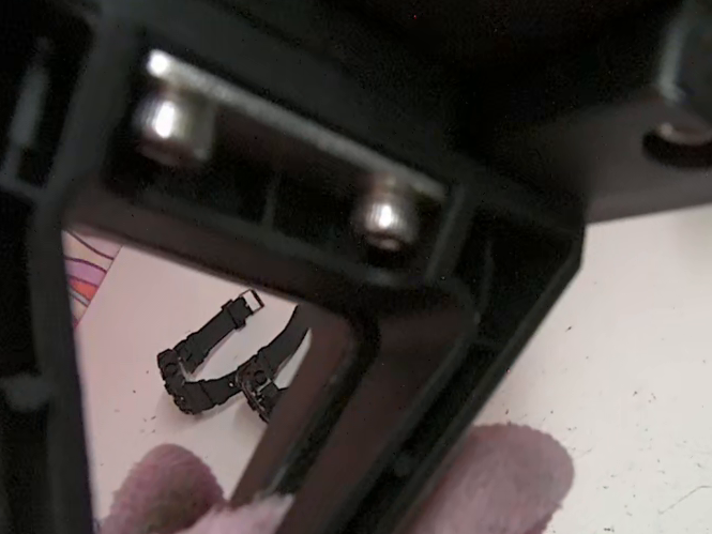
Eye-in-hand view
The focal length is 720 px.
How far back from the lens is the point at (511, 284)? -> 82 mm.
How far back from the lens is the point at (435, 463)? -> 81 mm.
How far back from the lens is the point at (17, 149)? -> 64 mm.
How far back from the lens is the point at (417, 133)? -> 73 mm.
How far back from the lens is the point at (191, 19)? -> 64 mm.
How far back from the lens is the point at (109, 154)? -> 66 mm.
